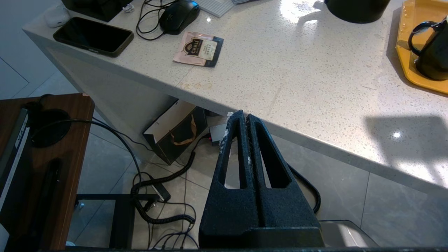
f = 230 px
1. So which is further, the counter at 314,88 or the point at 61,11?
the point at 61,11
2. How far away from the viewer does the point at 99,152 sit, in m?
1.286 m
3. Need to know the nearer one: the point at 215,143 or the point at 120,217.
the point at 120,217
